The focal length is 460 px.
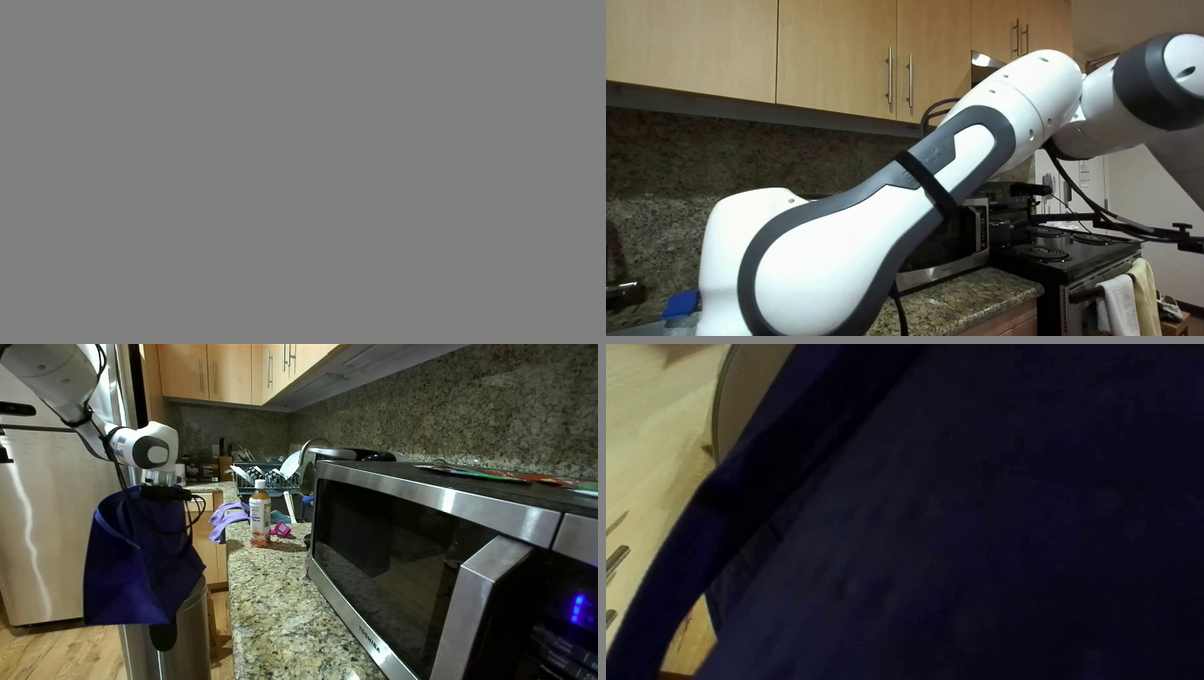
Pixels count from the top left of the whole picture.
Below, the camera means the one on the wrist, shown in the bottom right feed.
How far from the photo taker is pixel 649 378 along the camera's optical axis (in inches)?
21.48

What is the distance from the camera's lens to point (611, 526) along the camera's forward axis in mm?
575

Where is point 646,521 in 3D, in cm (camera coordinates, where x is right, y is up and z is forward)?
(-38.1, -1.4, 72.2)

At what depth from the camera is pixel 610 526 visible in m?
0.570

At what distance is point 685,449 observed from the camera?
0.828 meters

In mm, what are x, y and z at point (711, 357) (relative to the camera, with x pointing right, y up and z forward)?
(-323, 260, 808)

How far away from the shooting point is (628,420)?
20.68 inches

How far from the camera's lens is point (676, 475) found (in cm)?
83.4

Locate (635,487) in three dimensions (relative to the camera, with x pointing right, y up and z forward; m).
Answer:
(-0.342, 0.031, 0.623)

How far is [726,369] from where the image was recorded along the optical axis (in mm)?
346

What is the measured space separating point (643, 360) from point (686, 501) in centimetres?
51.6

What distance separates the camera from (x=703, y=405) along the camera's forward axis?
2.833ft

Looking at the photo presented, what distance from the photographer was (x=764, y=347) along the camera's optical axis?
33.3cm
